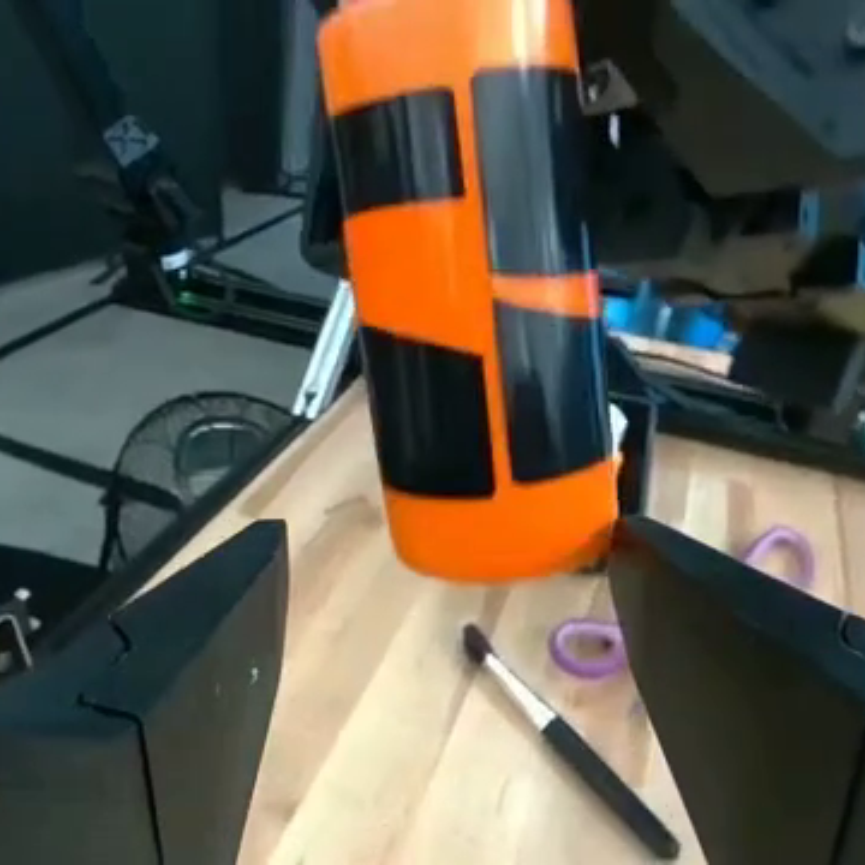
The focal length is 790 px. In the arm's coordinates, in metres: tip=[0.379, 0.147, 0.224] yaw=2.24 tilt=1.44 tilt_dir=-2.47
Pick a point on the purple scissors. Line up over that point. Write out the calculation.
Purple scissors: pixel (580, 635)
Where the gripper would land: (470, 560)
Gap right in the image ≈ 0.091 m
Gap up in the image ≈ 0.224 m, after correcting for the viewing angle (in raw pixels, the point is below the landing spot)
Image right, in the arm's axes = (cos(yaw), sin(yaw)) = (cos(2.24), sin(2.24)) = (-0.620, 0.784)
Image up, in the arm's axes = (-sin(yaw), cos(yaw)) = (-0.784, -0.620)
Move = gap right * image right + gap up * image up = 0.091 * (-0.620, 0.784) + 0.224 * (-0.784, -0.620) = (-0.232, -0.068) m
Target = tip + move = (0.379, 0.147) + (-0.232, -0.068) = (0.147, 0.079) m
Length of the move = sqrt((-0.232)^2 + (-0.068)^2) = 0.242 m
Already lined up (within 0.02 m)? 0.242 >= 0.02, so no
